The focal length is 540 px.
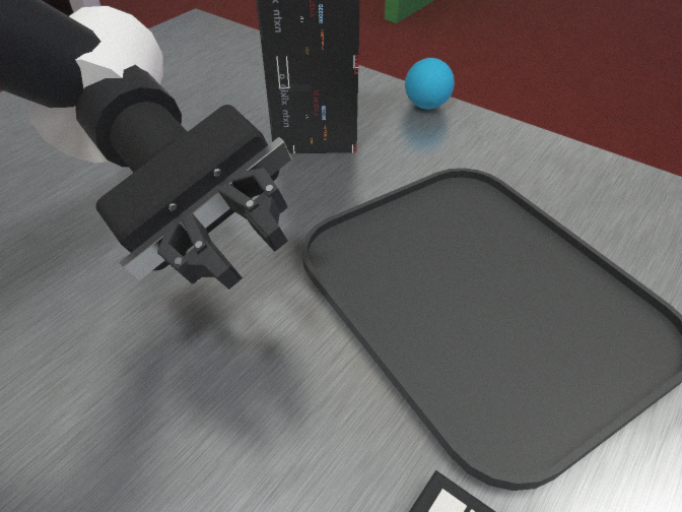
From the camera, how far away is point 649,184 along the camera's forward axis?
1.789 feet

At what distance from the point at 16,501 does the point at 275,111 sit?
39.2 centimetres

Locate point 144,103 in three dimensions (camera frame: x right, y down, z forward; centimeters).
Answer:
(-13.6, -10.6, 37.1)

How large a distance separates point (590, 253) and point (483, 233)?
9.1 cm

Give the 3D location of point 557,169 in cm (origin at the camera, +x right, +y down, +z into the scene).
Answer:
(22.5, -9.0, 56.4)

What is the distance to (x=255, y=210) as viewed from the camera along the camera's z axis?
0.32 meters

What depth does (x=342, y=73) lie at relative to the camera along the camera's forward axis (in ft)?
1.70

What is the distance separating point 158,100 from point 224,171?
0.312ft

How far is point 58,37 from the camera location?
34.6cm

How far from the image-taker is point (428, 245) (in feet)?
1.58

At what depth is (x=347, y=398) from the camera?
38.0 cm

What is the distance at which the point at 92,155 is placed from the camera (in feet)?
1.36

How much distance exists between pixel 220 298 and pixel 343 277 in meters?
0.10

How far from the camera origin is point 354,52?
0.50m

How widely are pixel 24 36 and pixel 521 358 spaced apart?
0.39 metres

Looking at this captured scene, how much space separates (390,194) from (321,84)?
0.418ft

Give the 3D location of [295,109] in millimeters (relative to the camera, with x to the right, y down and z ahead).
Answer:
(-46, -149, 545)

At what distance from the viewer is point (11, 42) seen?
1.049 feet
